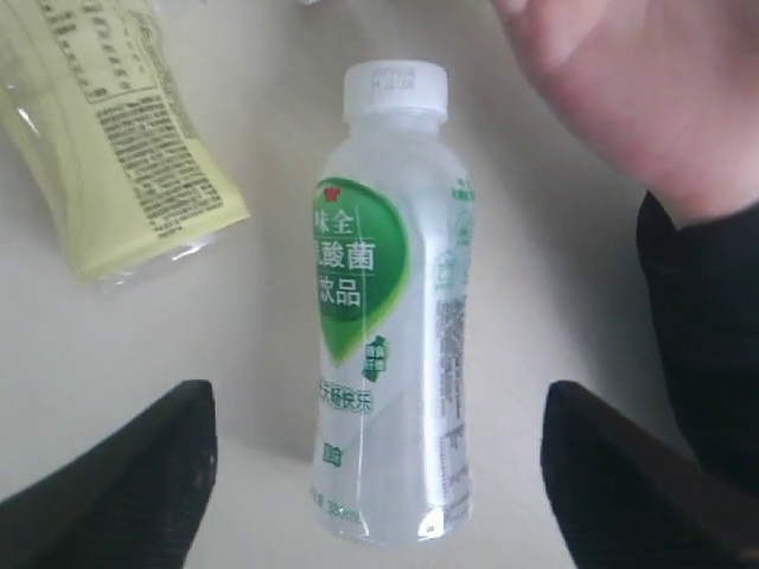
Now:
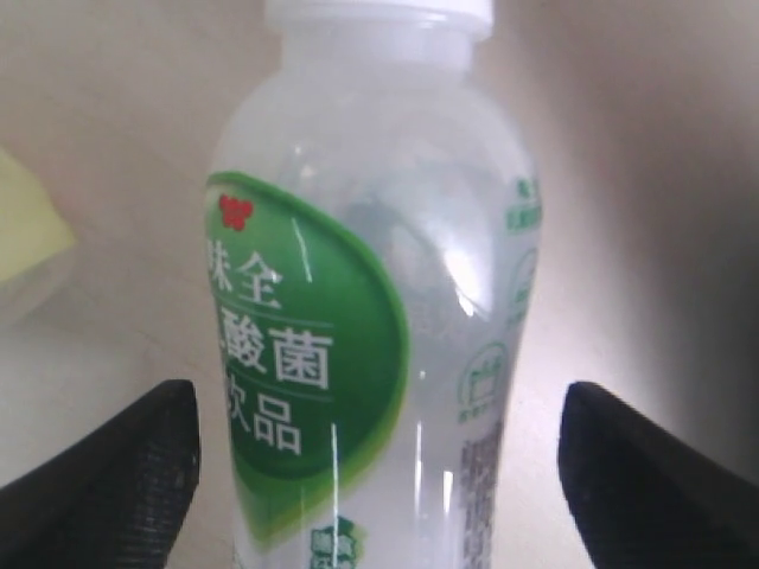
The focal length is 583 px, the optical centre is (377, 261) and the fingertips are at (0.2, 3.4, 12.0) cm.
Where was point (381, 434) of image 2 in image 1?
[397, 290]
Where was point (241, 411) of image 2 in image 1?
[329, 293]
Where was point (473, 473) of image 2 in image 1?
[443, 320]
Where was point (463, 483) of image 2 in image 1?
[437, 323]
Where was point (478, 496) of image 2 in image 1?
[446, 334]
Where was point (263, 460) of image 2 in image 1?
[340, 314]
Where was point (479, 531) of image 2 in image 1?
[449, 356]
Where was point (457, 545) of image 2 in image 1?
[436, 359]
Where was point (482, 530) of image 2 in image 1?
[450, 357]
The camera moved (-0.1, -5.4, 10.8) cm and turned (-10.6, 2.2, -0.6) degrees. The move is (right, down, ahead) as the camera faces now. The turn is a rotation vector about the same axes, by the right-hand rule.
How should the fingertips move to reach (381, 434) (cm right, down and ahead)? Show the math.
In image 1: (397, 290)
Lens distortion: small
Without the rotation = (397, 290) rotated by (10.6, -2.2, 0.6) degrees = (375, 182)
Disparity in y = 182 - 434 = -252 px
Pixels from centre = 182 - 261 = -79 px
Depth = (focal length * move down - pixels from centre * move ahead) / disparity = (583 * (-5.4) - (-79) * 10.8) / (-252) = (-3148.2 - (-853.2)) / (-252) = -2295 / (-252) = 9.1 cm
Right of the camera = (x - centre x) * depth / focal length = (381 - 377) * 9.1 / 583 = 0.1 cm
Down from the camera = (y - centre y) * depth / focal length = (434 - 261) * 9.1 / 583 = 2.7 cm
From the fingertips = (right, down, depth) - fingertips = (0.1, 2.7, 9.1) - (0.2, 3.4, 12.0) = (-0.1, -0.7, -2.9) cm
If I closed now, would that point be between the fingertips? maybe
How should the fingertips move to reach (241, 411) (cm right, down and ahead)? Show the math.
In image 1: (329, 293)
Lens distortion: small
Without the rotation = (329, 293) rotated by (10.6, -2.2, 0.6) degrees = (306, 184)
Disparity in y = 184 - 411 = -227 px
Pixels from centre = 184 - 261 = -77 px
Depth = (focal length * move down - pixels from centre * move ahead) / disparity = (583 * (-5.4) - (-77) * 10.8) / (-227) = (-3148.2 - (-831.6)) / (-227) = -2316.6 / (-227) = 10.2 cm
Right of the camera = (x - centre x) * depth / focal length = (241 - 377) * 10.2 / 583 = -2.4 cm
Down from the camera = (y - centre y) * depth / focal length = (411 - 261) * 10.2 / 583 = 2.6 cm
From the fingertips = (right, down, depth) - fingertips = (-2.4, 2.6, 10.2) - (0.2, 3.4, 12.0) = (-2.6, -0.8, -1.8) cm
If I closed now, would that point be between the fingertips? maybe
